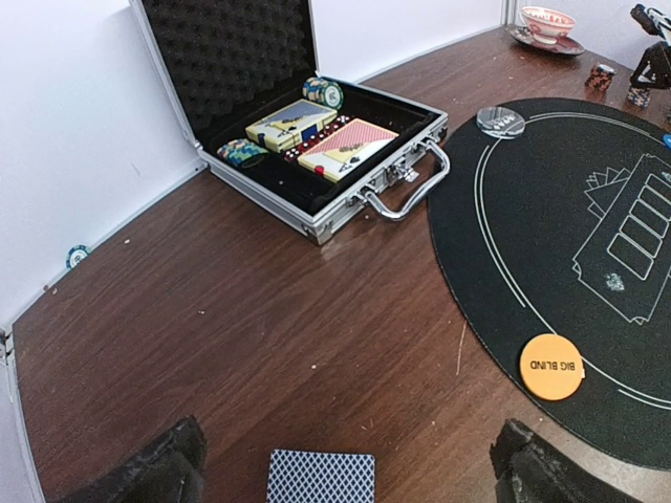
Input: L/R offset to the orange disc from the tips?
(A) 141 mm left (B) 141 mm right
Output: (B)
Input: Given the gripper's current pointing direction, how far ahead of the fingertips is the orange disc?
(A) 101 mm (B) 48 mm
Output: (A)
